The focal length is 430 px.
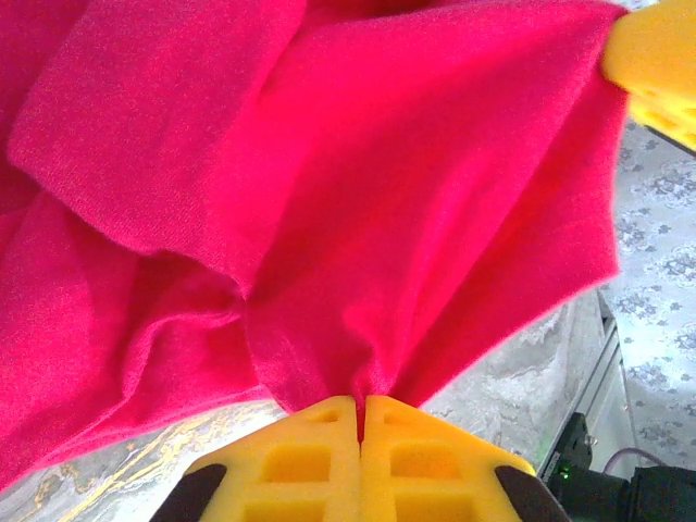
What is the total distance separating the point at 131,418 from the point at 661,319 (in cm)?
69.9

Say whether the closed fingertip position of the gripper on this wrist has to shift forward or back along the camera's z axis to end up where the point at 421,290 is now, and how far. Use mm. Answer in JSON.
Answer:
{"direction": "forward", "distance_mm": 21}

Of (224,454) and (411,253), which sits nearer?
(224,454)

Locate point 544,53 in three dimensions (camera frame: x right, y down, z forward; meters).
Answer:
(0.049, -0.053, 0.108)

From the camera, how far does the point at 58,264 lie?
0.12 metres

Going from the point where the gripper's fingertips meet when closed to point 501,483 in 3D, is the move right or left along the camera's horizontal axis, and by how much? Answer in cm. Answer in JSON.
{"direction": "right", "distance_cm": 1.9}

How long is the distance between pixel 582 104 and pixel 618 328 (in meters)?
0.66

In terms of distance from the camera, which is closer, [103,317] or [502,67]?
[502,67]

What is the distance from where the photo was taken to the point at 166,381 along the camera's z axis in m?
0.14

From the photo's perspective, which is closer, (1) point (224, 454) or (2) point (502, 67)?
(1) point (224, 454)

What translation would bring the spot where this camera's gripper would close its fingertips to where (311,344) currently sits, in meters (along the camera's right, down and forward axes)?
(-0.012, -0.013, 0.021)

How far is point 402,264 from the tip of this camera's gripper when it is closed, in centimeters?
4.0

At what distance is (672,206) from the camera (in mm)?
550

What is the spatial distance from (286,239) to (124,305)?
0.187ft

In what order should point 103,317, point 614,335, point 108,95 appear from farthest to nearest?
point 614,335
point 103,317
point 108,95

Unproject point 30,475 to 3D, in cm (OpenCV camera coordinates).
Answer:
(-10.8, 7.2, 14.2)

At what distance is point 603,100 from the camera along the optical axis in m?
0.11

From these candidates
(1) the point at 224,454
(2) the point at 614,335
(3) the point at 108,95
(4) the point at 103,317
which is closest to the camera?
(1) the point at 224,454

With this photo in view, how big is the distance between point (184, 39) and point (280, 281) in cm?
6.8

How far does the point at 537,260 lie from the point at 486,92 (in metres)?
0.05

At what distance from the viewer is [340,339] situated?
0.11 meters

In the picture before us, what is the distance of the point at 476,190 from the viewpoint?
11.3 centimetres

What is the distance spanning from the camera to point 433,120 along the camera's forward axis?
116 mm

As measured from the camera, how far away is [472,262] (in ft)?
0.38

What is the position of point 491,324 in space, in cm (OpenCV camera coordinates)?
(3.7, 1.7, 11.4)

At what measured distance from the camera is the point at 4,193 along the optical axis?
119 mm

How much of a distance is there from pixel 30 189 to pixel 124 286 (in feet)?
0.12
